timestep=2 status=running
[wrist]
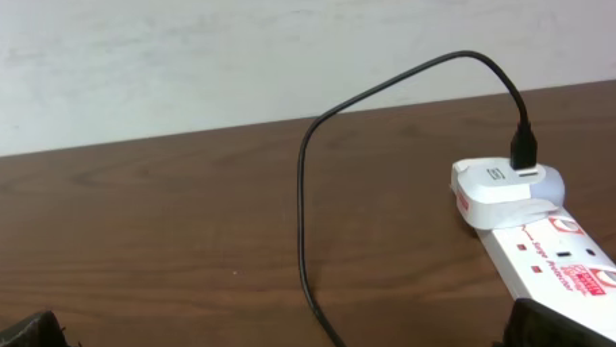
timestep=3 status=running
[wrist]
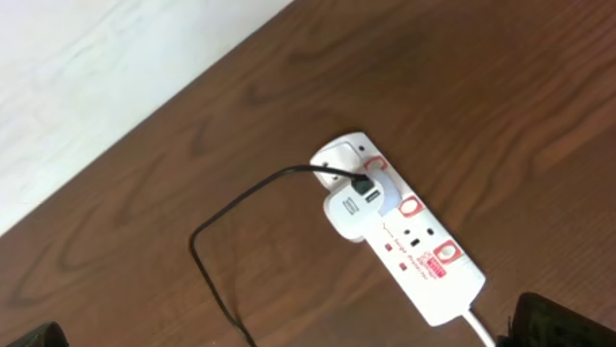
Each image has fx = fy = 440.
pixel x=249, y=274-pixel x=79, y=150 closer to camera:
Pixel x=249, y=274
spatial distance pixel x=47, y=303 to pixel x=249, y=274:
291 mm
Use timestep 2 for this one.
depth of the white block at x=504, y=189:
329 mm
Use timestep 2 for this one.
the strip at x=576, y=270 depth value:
296 mm
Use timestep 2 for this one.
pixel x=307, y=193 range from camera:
461 mm
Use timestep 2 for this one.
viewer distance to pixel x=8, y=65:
585 mm
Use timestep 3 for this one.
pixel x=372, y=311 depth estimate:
439 mm
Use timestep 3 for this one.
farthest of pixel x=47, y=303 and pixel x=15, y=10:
Pixel x=47, y=303
